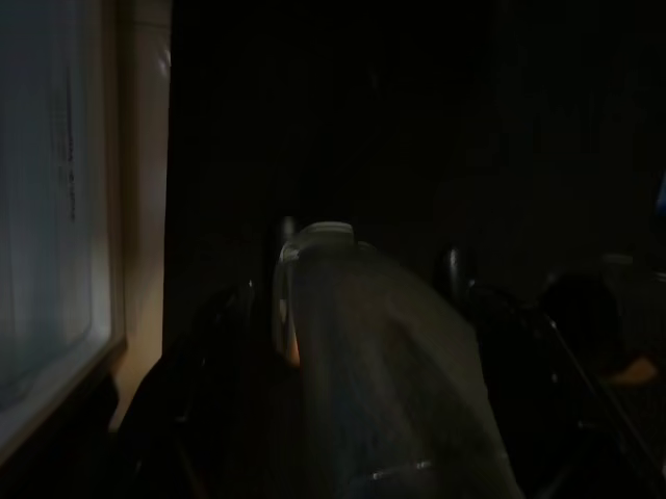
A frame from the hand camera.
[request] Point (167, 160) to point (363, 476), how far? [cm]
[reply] approx. 57.8 cm
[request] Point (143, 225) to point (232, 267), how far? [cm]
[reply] approx. 13.3 cm
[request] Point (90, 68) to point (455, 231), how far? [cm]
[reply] approx. 51.4 cm
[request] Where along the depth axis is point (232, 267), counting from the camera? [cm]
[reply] approx. 61.7 cm
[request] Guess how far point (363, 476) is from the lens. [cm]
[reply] approx. 10.2 cm
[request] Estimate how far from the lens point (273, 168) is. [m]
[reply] approx. 0.621 m
